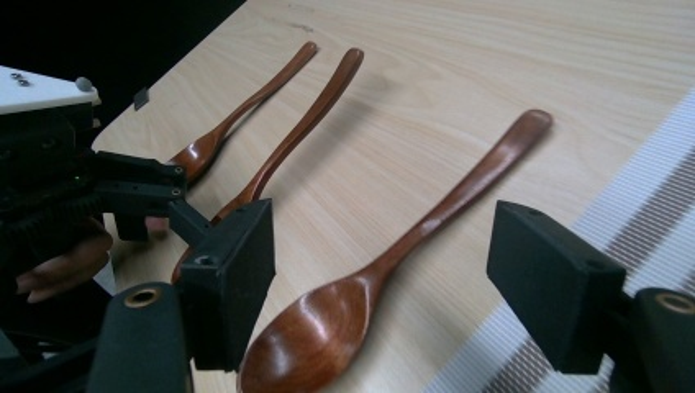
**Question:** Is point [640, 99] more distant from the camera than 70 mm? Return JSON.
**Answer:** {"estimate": true}

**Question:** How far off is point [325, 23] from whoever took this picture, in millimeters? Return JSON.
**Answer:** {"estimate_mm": 339}

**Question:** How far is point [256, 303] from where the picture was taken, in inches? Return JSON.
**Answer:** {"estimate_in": 3.3}

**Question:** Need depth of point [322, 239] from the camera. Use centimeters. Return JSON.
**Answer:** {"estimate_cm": 19.6}

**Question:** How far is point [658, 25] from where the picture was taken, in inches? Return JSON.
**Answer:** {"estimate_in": 6.8}

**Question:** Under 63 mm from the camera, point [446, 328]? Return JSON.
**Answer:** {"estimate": false}

